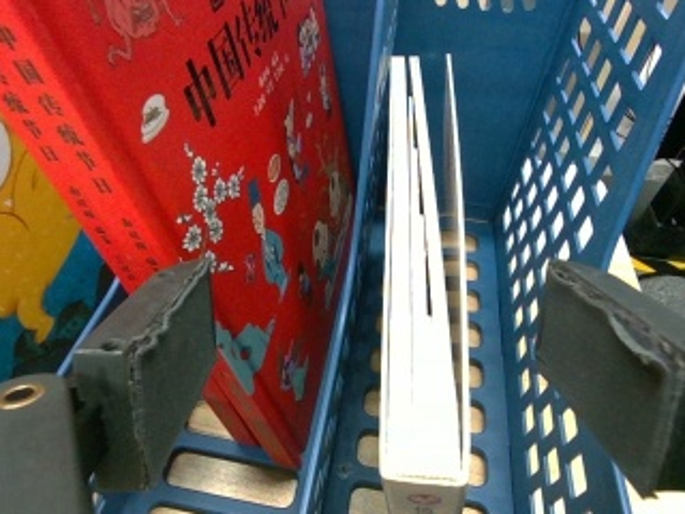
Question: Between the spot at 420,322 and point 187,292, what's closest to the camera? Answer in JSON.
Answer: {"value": "point 187,292"}

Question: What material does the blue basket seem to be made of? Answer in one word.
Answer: Plastic

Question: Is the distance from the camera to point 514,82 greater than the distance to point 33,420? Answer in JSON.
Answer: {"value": true}

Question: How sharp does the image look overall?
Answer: The image is a little soft and grainy, but the main objects are still easy to make out.

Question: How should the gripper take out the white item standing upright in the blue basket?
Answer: Close the jaws gently on its two broad sides and lift it straight up so it clears the basket walls.

